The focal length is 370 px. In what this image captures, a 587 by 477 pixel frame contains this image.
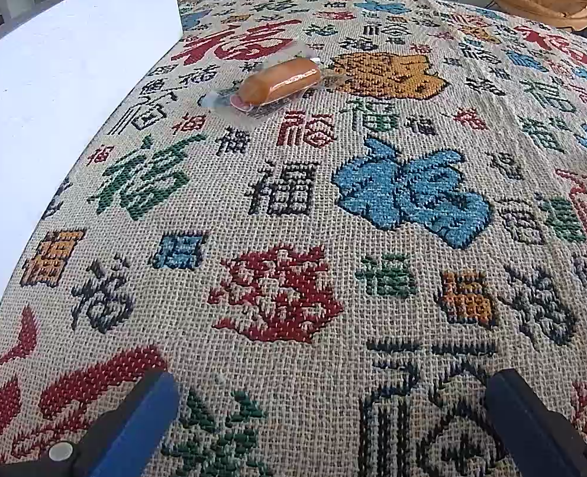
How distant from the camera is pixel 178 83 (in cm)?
25.9

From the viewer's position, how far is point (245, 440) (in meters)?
0.097

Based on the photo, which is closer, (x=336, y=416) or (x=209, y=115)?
(x=336, y=416)

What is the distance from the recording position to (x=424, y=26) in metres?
0.331

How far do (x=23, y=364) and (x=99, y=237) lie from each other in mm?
70

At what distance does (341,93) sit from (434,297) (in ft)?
0.514

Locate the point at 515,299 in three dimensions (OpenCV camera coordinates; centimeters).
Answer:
(8.4, 2.2, 11.8)

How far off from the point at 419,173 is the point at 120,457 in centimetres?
16.5

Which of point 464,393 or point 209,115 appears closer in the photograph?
point 464,393

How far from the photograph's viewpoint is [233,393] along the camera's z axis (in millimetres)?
108

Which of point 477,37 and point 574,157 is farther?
point 477,37

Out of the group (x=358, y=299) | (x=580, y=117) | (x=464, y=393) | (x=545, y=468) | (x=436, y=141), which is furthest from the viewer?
(x=580, y=117)

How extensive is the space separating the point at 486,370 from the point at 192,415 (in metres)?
0.098

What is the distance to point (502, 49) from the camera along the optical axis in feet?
0.977

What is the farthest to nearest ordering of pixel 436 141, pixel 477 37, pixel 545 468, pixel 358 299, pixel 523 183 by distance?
1. pixel 477 37
2. pixel 436 141
3. pixel 523 183
4. pixel 358 299
5. pixel 545 468

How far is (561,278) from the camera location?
121 mm

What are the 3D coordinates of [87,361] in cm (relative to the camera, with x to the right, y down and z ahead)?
(-7.9, 4.4, 11.7)

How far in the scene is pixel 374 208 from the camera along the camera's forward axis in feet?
0.507

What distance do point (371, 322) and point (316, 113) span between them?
0.138m

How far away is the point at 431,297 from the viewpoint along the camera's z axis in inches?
4.86

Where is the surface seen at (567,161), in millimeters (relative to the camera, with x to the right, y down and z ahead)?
(165, -51, 173)

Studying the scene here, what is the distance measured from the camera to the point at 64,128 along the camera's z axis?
0.188 metres

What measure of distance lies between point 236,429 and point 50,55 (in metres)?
0.219
